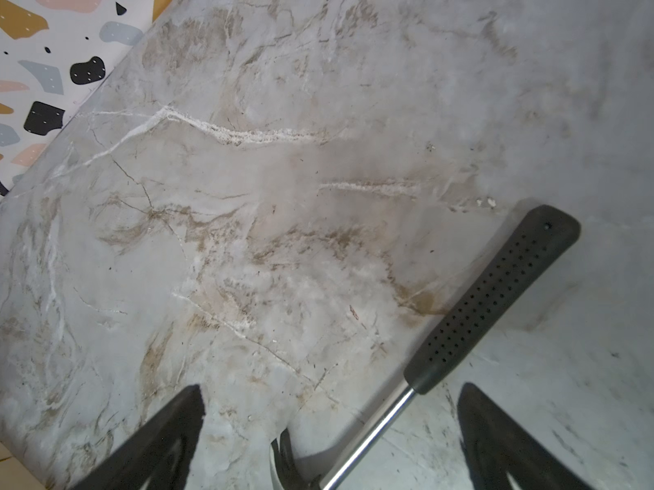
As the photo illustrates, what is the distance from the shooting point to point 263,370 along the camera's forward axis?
0.196 meters

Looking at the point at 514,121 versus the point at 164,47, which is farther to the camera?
the point at 164,47

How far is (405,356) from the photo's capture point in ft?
0.523

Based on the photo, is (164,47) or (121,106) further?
(121,106)

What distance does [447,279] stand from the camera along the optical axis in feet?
0.508

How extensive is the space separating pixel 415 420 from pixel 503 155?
5.75 inches

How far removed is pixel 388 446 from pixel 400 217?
124mm

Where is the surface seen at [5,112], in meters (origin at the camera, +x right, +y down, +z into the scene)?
(-0.424, -0.163, 0.367)

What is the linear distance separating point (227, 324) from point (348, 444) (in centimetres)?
11.7

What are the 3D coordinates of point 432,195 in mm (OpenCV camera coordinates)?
(63, -28, 164)

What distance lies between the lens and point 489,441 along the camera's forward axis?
7.4cm

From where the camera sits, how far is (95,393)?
0.270m

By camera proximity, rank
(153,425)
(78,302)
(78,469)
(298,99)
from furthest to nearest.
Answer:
1. (78,302)
2. (78,469)
3. (298,99)
4. (153,425)

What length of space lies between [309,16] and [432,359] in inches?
9.78

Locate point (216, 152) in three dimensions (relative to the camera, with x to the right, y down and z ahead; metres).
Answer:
(-0.097, -0.077, 0.244)

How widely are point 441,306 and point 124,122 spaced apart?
367 mm

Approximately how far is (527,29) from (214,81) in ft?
0.798

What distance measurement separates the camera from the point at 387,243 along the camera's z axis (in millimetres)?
171

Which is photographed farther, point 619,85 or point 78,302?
point 78,302

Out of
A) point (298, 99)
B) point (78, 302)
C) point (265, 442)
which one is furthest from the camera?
point (78, 302)

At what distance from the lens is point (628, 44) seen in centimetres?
13.4

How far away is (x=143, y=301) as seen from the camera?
258 millimetres

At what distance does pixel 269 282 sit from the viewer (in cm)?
20.4
